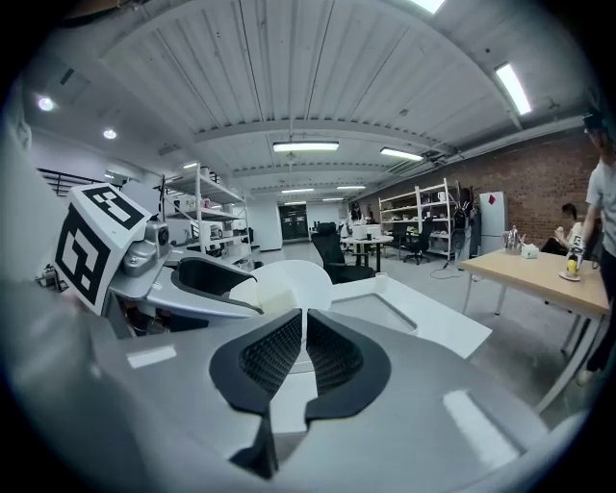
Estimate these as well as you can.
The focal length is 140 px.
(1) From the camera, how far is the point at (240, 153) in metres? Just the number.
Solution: 2.69
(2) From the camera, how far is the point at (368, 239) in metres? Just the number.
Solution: 2.39
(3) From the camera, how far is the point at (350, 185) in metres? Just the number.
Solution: 4.88
